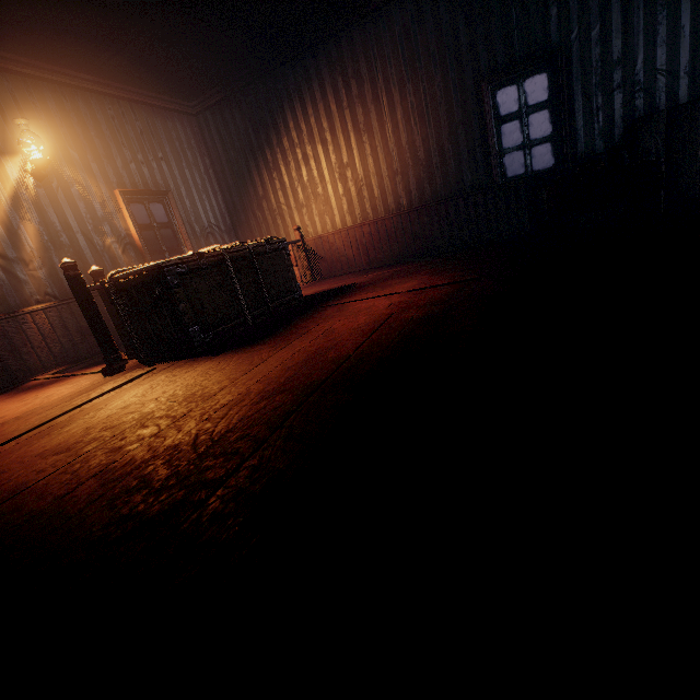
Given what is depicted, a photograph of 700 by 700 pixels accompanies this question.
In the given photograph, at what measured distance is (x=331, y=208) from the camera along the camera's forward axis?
681 cm

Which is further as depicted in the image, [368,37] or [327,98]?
[327,98]

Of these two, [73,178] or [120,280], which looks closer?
[120,280]

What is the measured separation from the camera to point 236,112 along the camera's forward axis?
684 centimetres

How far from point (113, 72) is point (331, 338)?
20.4ft

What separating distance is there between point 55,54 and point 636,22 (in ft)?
24.8

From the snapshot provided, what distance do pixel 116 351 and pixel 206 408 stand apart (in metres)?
2.57

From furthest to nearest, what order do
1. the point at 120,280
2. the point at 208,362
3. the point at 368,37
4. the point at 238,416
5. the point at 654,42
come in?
1. the point at 368,37
2. the point at 654,42
3. the point at 120,280
4. the point at 208,362
5. the point at 238,416

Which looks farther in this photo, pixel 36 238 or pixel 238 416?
pixel 36 238

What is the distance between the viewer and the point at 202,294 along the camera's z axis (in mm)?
3531

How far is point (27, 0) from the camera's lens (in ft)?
12.6

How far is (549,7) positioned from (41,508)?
23.6 ft

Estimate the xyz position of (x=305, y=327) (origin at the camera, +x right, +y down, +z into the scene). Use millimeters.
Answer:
(-409, -207, 3234)

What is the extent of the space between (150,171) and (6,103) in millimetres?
1926

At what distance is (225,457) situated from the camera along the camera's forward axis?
136 cm

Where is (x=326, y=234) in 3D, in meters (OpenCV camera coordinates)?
(-0.47, -2.31, 7.02)

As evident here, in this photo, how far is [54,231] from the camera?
4.85 m

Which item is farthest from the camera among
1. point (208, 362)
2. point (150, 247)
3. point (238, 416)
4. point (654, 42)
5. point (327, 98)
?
point (150, 247)

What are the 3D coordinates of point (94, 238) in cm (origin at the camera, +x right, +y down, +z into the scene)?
(-387, -168, 530)

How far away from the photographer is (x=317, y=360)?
87.3 inches

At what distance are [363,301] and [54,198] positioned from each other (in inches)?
185

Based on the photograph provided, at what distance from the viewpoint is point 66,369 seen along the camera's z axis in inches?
187

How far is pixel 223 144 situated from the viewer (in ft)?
23.7
